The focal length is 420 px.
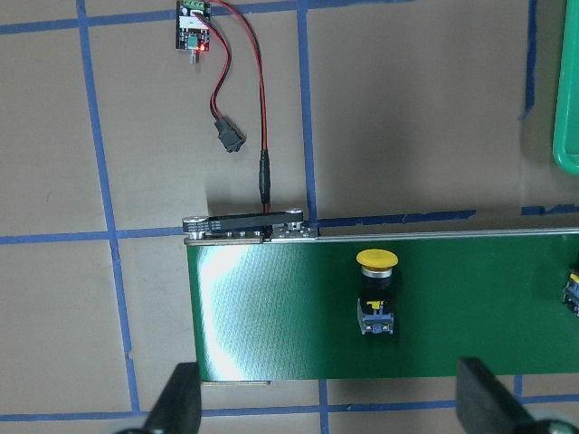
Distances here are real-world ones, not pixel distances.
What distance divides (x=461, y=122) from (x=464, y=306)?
0.200 m

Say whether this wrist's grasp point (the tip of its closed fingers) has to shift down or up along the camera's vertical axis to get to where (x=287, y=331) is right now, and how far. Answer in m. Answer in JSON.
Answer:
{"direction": "down", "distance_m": 0.060}

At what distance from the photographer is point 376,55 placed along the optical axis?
455 millimetres

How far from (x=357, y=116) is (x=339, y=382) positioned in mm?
324

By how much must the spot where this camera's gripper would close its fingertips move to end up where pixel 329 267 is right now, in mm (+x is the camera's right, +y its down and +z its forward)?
(26, -9, 262)

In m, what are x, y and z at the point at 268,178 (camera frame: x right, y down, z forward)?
(-0.027, -0.046, 0.477)

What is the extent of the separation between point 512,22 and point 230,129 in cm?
32.3

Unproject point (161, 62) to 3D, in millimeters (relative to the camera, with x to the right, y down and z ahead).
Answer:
(-144, -172, 464)

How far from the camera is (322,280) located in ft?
1.395

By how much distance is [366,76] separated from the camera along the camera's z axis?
0.460 metres

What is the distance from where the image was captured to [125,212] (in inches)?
19.49

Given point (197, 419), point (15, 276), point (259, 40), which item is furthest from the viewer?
point (15, 276)

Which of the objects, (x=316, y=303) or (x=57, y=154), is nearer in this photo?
(x=316, y=303)

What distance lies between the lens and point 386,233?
1.601ft

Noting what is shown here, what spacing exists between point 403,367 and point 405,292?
0.081m

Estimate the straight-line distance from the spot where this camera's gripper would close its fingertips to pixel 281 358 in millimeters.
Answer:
295

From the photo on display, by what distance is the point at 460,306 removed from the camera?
1.389 feet

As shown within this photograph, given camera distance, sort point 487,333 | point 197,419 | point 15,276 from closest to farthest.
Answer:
point 197,419 < point 487,333 < point 15,276

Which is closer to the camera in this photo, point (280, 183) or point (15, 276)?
point (280, 183)

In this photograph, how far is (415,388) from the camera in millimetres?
521

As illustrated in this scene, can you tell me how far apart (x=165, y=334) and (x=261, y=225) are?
20.1 centimetres

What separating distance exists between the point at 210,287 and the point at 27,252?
0.824 feet

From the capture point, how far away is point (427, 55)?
17.86 inches

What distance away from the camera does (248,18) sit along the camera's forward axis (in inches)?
17.84

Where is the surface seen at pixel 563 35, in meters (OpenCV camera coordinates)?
(0.289, -0.195, 0.444)

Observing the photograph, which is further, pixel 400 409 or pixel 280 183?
pixel 400 409

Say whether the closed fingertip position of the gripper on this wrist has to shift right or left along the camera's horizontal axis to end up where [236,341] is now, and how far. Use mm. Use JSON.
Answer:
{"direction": "left", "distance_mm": 70}
